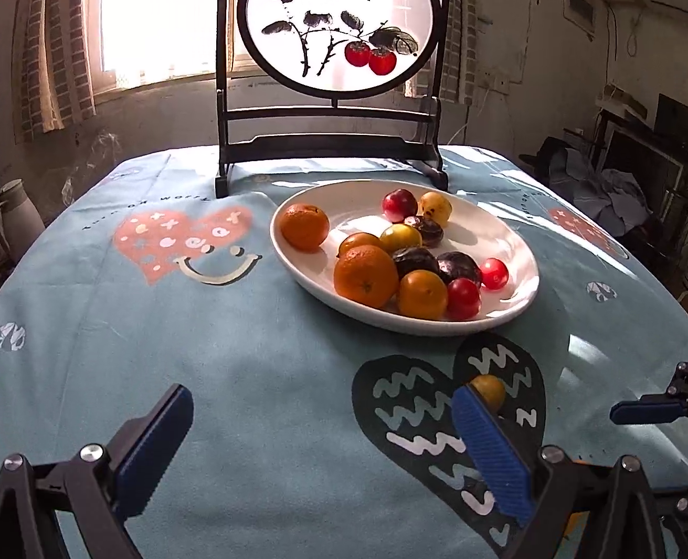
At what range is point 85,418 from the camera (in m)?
0.139

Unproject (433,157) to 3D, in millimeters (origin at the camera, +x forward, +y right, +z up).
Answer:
(508, 154, 207)

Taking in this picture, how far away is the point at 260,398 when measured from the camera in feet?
0.586

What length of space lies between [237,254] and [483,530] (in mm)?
293

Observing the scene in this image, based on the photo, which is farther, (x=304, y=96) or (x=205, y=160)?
(x=304, y=96)

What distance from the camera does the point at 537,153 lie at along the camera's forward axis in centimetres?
112.8

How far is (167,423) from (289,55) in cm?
49.5

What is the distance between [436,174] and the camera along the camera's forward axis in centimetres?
50.0

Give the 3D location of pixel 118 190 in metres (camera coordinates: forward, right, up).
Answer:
(0.401, -0.348, 0.145)

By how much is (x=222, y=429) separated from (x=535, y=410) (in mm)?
206

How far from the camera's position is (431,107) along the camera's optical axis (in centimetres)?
47.6

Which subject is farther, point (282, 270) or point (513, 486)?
point (282, 270)

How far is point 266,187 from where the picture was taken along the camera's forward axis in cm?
41.8

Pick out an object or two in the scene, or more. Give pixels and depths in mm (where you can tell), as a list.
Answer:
- light blue tablecloth [269, 355]: 205 mm
- white plate [358, 198]: 380 mm
- round painted screen [337, 145]: 489 mm
- white jug [14, 213]
- olive fruit [489, 389]

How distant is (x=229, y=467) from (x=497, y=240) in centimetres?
33.4

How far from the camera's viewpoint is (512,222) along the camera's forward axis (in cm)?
40.4

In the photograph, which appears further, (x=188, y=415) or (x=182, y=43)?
(x=182, y=43)

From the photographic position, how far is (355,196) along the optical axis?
379mm
